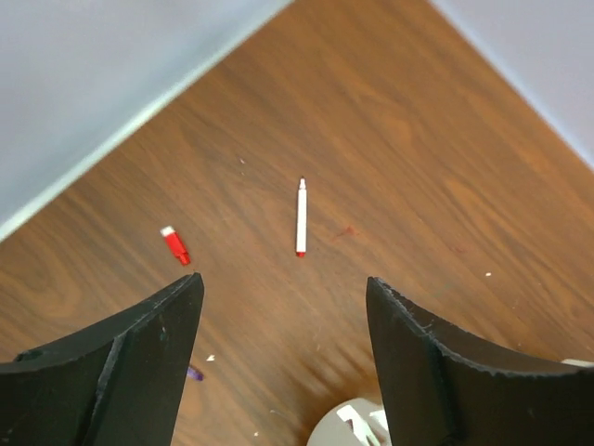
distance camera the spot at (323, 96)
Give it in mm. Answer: 416 mm
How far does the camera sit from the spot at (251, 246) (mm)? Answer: 381 mm
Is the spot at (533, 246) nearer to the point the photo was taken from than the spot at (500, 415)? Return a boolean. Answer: false
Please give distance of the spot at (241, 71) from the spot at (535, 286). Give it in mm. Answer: 427 mm
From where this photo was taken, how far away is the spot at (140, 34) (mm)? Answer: 337 mm
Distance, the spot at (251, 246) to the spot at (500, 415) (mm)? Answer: 339 mm
